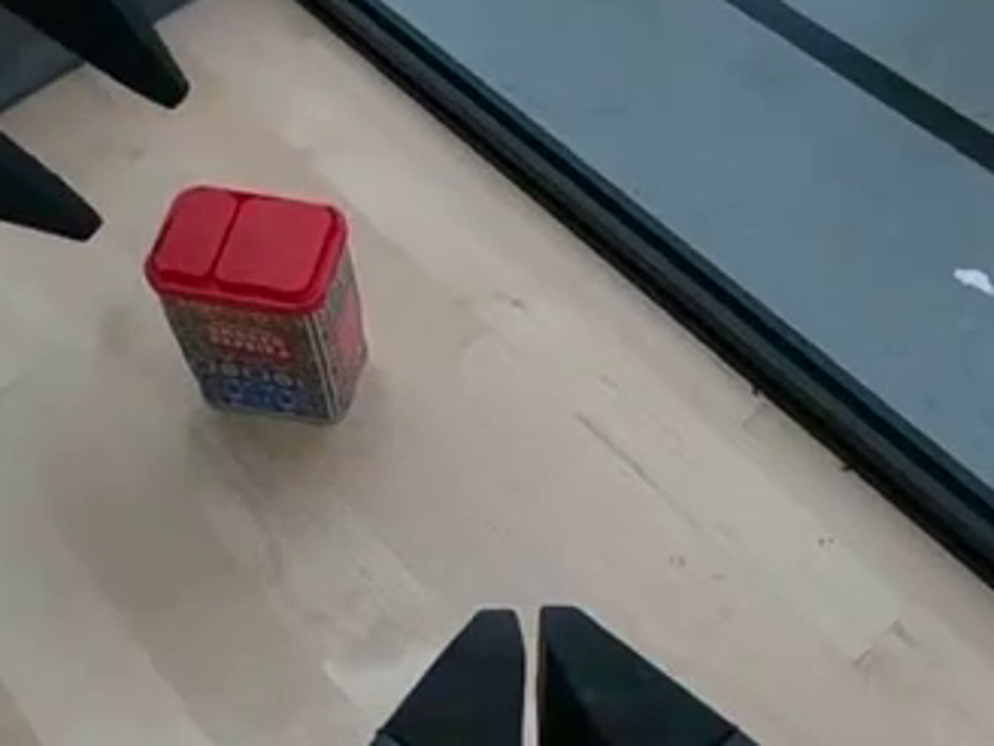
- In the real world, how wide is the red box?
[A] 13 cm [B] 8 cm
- B
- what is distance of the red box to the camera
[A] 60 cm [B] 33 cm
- B
